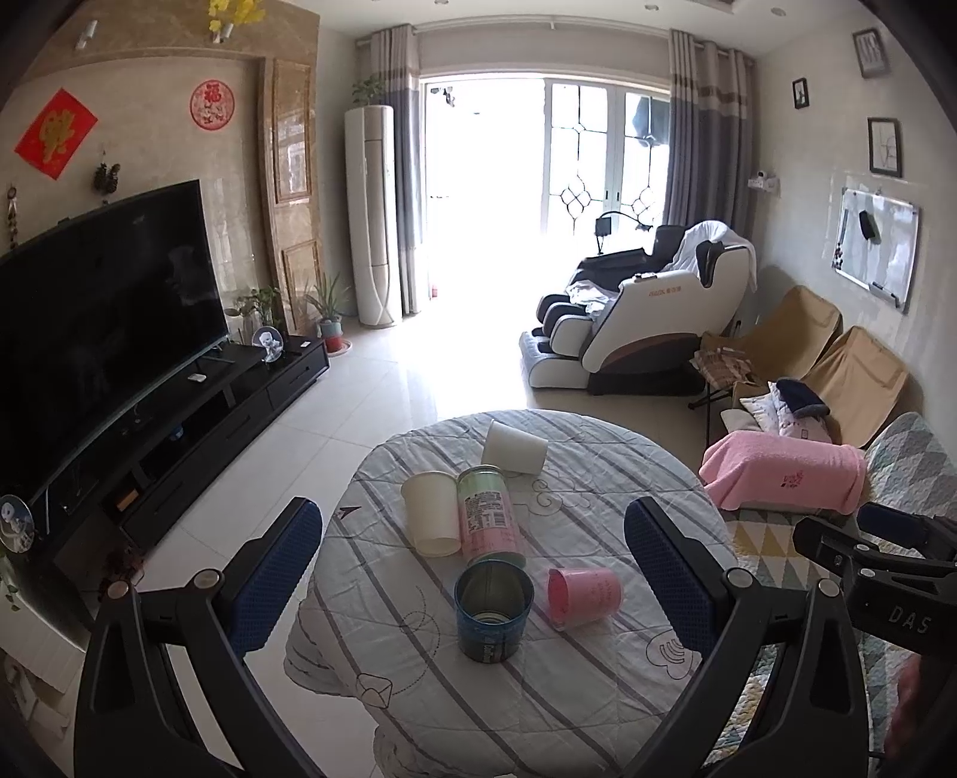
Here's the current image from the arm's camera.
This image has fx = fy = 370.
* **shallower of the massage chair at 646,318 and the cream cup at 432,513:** the cream cup
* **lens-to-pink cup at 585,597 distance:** 31.1 centimetres
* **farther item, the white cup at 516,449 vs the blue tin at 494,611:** the white cup
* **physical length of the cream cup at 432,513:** 10.4 centimetres
